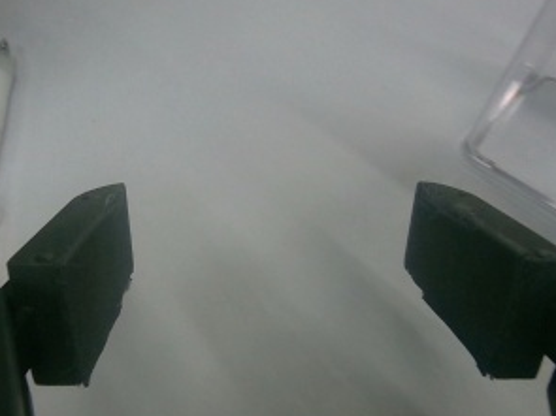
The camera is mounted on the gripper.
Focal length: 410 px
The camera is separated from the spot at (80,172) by 0.140 meters.
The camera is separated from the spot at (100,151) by 0.146 meters.
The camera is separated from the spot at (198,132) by 0.152 meters.
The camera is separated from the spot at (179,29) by 0.187 meters.
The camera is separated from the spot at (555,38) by 0.186 meters.
